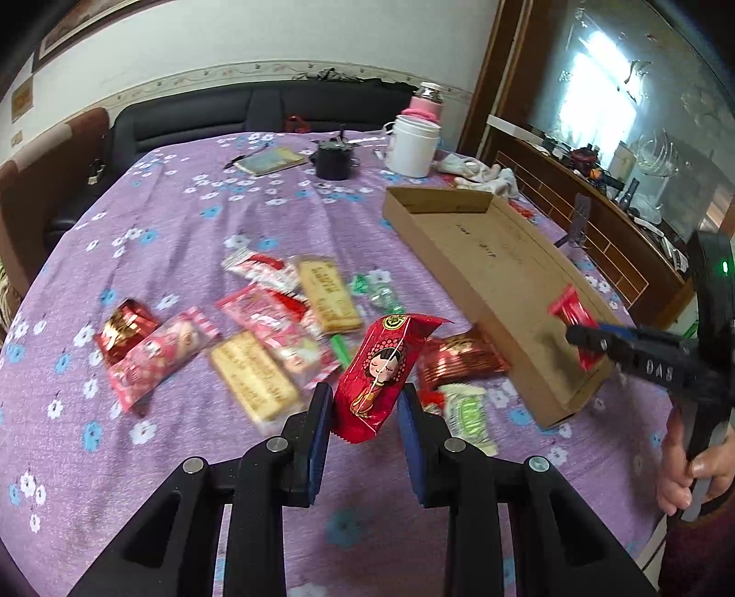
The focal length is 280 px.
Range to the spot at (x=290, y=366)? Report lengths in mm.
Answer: 175 millimeters.
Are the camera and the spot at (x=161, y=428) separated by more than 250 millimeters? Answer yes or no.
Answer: No.
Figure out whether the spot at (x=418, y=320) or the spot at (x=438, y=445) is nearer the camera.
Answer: The spot at (x=438, y=445).
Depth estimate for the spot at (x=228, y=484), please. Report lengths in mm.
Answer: 62 millimeters.
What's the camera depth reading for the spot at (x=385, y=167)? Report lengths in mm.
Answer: 469 millimeters.
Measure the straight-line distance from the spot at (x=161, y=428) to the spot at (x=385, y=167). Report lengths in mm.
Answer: 510 millimeters.
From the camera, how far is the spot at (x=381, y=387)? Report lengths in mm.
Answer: 107 millimeters.
